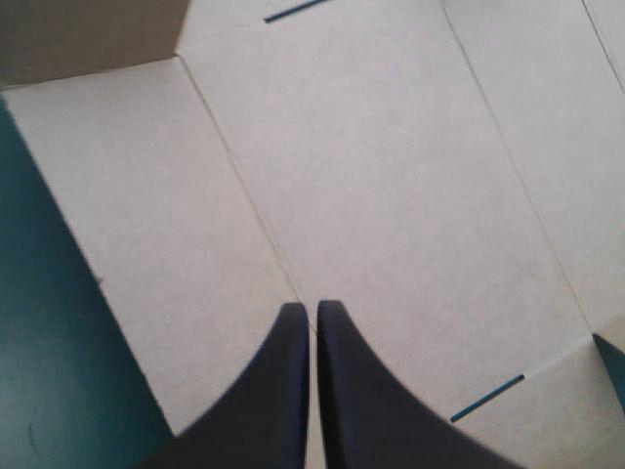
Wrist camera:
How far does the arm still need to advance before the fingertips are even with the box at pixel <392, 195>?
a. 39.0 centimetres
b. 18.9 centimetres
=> b. 18.9 centimetres
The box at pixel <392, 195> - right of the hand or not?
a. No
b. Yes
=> b. Yes
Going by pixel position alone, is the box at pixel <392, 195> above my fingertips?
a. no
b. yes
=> b. yes
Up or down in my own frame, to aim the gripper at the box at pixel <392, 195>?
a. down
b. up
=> a. down
